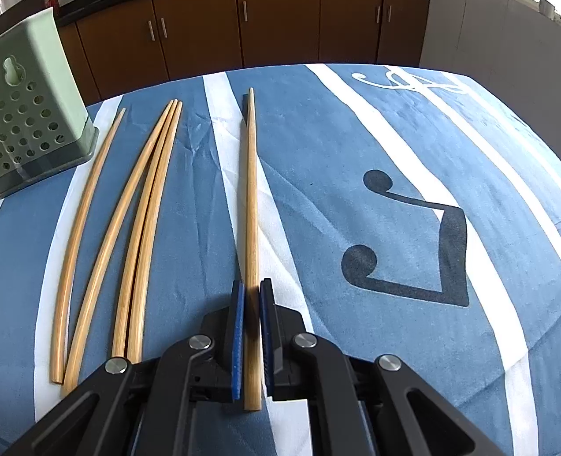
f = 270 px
In this photo, of the spot at pixel [417, 181] and the spot at pixel [152, 375], the one closer to the camera is the spot at pixel [152, 375].
The Euclidean distance from the spot at pixel [344, 101] to the spot at pixel [439, 267] measures 19.1 centimeters.
The distance from the camera to the spot at pixel [259, 279] is 13.5 centimeters.
The distance of the spot at pixel [259, 279] from the spot at pixel [152, 375] is about 7.5 centimeters.
